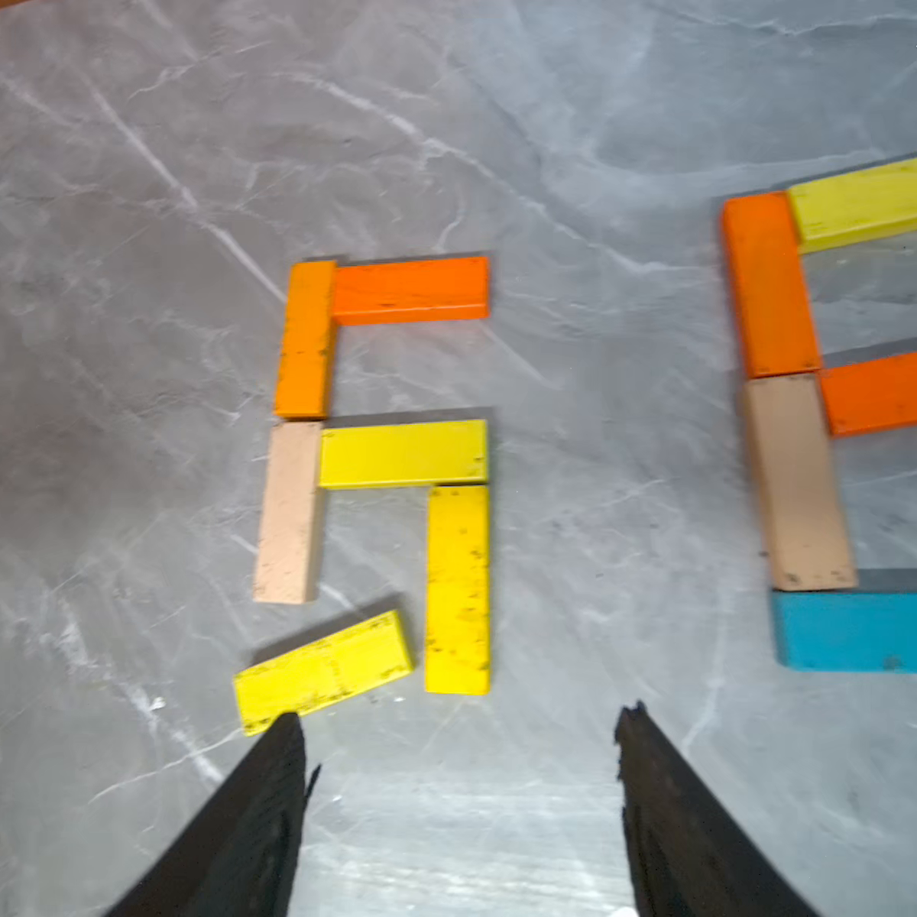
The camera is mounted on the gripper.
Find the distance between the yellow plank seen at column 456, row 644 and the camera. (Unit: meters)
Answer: 0.246 m
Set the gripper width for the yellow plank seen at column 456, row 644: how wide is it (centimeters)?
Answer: 3.0 cm
